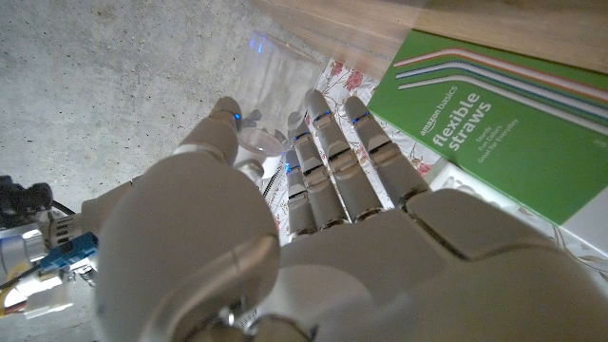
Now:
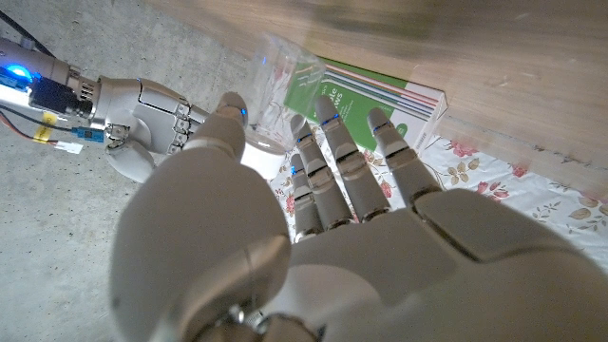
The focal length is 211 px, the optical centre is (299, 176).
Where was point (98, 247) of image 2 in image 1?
hidden
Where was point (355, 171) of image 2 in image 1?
moved
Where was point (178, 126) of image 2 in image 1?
hidden
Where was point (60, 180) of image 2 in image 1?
[111, 152]
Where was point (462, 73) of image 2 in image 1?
out of view
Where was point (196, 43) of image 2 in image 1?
[255, 22]
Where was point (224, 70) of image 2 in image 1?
hidden
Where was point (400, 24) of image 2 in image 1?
out of view
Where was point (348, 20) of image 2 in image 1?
out of view
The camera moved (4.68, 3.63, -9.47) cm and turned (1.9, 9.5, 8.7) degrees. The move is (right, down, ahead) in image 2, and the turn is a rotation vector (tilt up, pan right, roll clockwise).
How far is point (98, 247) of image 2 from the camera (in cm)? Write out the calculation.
In image 1: hidden, so can't triangulate
Depth ≈ 79.2 cm
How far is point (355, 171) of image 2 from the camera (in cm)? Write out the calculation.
In image 1: it moved, so can't triangulate
Depth ≈ 11.6 cm
